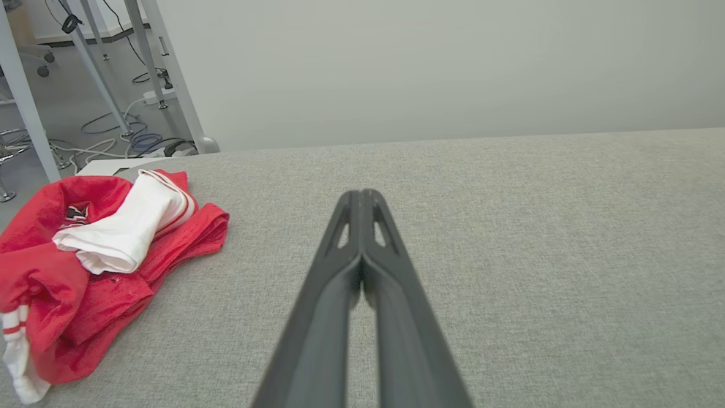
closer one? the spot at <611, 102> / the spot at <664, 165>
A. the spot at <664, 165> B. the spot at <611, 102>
A
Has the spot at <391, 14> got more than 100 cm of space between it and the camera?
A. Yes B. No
B
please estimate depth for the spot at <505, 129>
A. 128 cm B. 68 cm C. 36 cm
B
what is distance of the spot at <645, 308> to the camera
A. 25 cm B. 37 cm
A
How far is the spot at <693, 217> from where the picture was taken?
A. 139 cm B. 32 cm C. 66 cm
B
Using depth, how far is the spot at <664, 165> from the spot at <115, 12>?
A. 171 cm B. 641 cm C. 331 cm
C
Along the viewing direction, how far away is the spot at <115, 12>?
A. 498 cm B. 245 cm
B
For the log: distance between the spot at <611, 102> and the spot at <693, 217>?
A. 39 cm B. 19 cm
A
